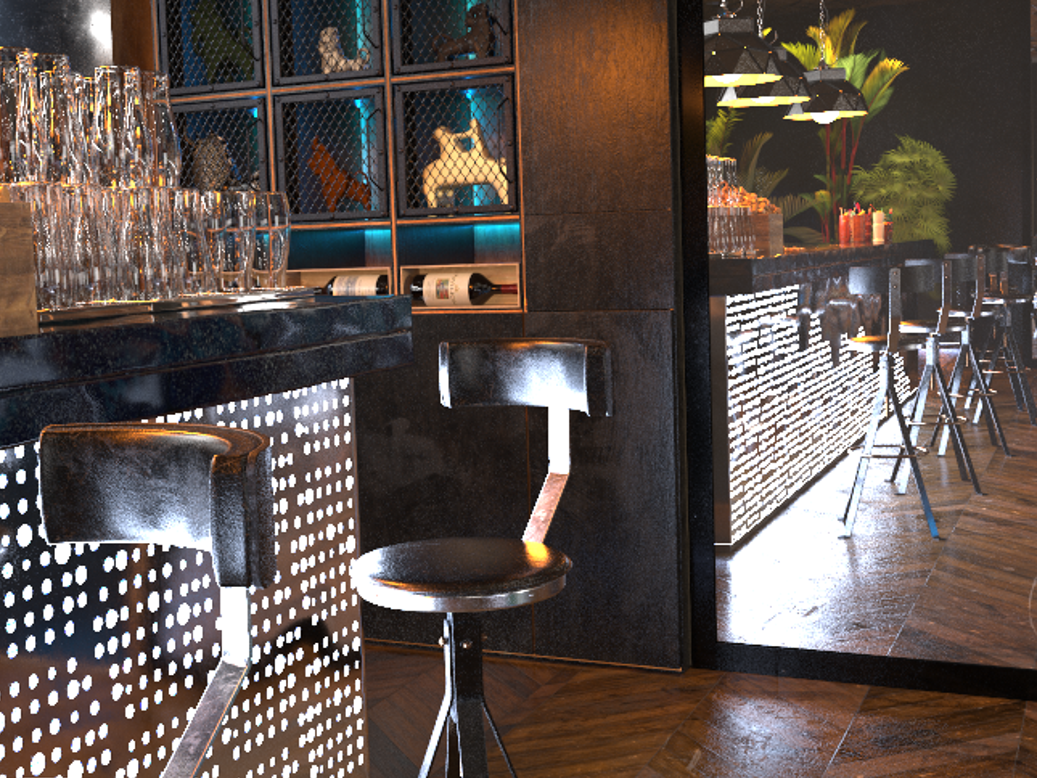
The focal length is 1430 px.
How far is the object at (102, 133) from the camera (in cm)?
262.1
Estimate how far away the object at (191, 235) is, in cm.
255.3
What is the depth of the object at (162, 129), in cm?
255.9
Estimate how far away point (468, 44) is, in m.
4.359
